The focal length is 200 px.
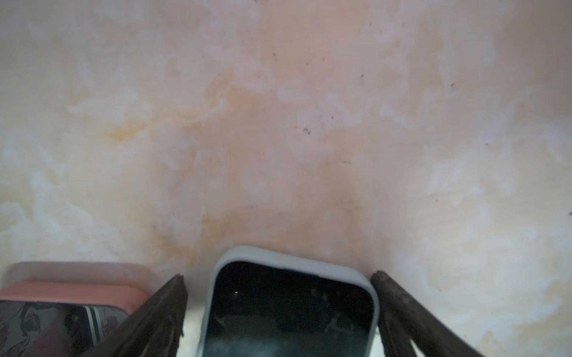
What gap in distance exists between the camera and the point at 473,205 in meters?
0.095

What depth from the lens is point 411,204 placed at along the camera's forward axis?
0.095 meters

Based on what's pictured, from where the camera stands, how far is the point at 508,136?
93 millimetres

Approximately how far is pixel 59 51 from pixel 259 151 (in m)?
0.099

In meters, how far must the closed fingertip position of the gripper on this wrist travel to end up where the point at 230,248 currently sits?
0.026

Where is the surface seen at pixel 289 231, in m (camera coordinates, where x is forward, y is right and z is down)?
(0.096, 0.005, 0.028)

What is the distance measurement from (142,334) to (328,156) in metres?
0.093

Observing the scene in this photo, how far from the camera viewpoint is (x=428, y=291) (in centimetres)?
9.8

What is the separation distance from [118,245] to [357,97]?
0.428 ft

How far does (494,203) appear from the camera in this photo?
0.311ft

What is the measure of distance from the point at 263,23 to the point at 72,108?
0.311 feet

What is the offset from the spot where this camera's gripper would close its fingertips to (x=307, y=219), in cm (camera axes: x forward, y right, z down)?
(0.1, 1.5, -2.8)

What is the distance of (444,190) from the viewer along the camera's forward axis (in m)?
0.094

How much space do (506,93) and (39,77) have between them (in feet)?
0.699

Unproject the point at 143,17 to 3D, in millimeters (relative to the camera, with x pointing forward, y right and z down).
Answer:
(89, -60, -63)

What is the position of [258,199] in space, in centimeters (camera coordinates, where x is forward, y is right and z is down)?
(9.5, -0.9, 1.3)

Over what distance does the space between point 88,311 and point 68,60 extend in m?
0.105

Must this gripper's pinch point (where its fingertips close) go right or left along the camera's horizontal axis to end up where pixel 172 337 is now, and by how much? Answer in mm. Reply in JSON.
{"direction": "left", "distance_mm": 43}

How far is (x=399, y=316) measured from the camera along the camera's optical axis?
0.242ft

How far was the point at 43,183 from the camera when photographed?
0.310 feet

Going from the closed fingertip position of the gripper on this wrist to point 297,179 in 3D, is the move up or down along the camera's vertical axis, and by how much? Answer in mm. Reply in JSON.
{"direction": "up", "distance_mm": 46}

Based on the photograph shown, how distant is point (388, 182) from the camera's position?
0.094 m
